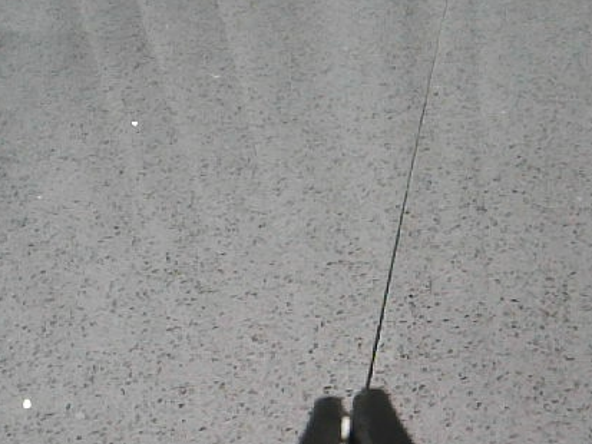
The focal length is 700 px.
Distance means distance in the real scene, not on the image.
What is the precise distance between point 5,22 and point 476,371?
1.748 ft

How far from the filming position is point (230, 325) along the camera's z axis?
0.340 metres

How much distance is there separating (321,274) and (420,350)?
0.070 meters

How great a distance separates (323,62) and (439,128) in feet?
0.405

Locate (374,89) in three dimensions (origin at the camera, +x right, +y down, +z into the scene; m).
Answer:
(0.055, -0.092, 0.491)

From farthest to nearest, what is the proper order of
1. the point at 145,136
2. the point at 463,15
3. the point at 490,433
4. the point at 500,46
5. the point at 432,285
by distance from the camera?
the point at 463,15 > the point at 500,46 > the point at 145,136 > the point at 432,285 > the point at 490,433

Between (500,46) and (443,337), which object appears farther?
(500,46)

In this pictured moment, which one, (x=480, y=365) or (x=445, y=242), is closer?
(x=480, y=365)

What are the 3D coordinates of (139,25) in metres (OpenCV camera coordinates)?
(-0.130, -0.164, 0.613)

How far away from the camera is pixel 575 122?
433 mm

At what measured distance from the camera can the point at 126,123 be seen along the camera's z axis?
0.493 meters

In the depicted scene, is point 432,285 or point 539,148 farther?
point 539,148

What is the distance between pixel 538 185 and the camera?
391 mm

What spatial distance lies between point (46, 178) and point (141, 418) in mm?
206

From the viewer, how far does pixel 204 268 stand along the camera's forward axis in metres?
0.373

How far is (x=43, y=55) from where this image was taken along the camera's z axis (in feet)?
1.926

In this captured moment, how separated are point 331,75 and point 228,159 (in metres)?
0.116

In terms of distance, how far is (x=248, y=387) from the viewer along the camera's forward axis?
1.019ft

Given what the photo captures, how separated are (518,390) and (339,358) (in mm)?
79

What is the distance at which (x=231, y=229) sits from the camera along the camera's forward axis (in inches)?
15.50

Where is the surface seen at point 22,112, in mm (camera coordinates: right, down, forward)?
(-192, -77, 521)

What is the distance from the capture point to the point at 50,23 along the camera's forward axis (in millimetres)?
632

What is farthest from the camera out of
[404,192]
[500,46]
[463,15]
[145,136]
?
[463,15]
